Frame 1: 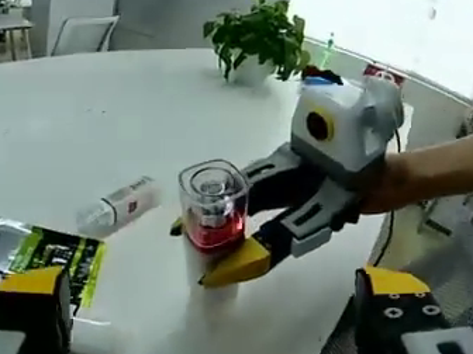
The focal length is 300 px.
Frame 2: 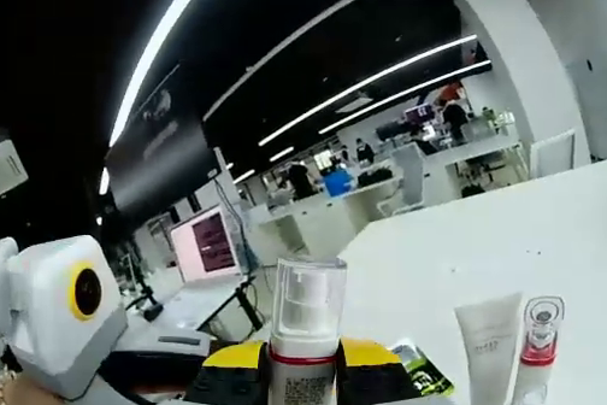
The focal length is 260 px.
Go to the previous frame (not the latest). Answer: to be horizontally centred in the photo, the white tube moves right.
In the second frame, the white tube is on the right.
